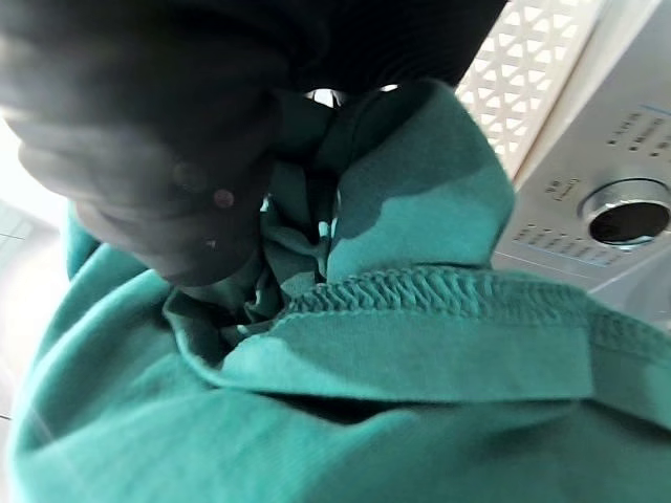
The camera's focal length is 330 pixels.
* **distance camera to the surface at (94, 58):** 4.5 centimetres
* **camera proximity the surface at (474, 163) vs the surface at (658, 112):** the surface at (474, 163)
* **the surface at (636, 177) / the surface at (94, 58) distance:** 27.5 centimetres
